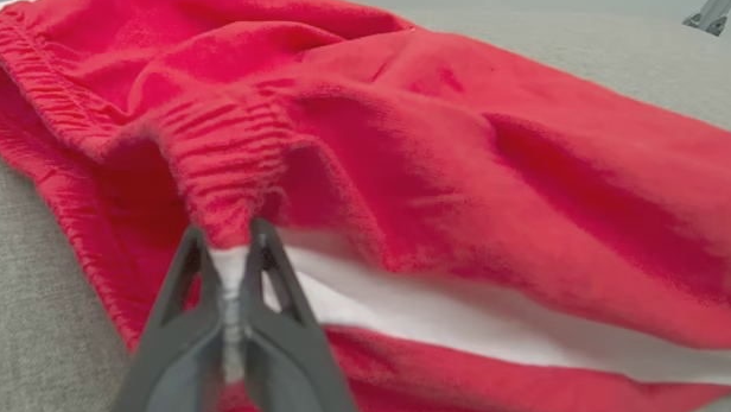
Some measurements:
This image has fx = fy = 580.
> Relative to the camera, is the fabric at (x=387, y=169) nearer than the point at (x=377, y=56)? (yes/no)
yes
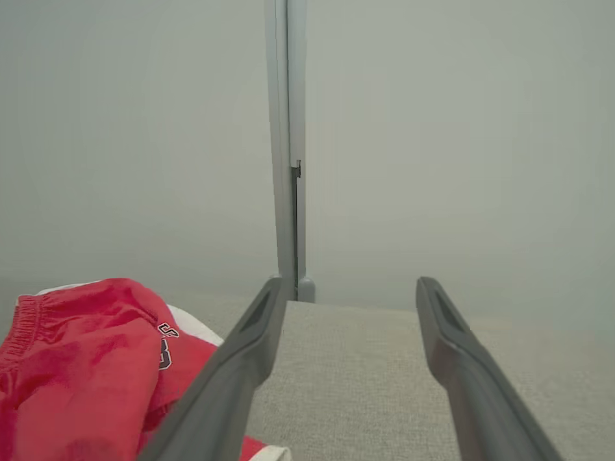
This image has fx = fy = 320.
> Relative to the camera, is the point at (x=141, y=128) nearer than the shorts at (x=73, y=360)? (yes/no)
no
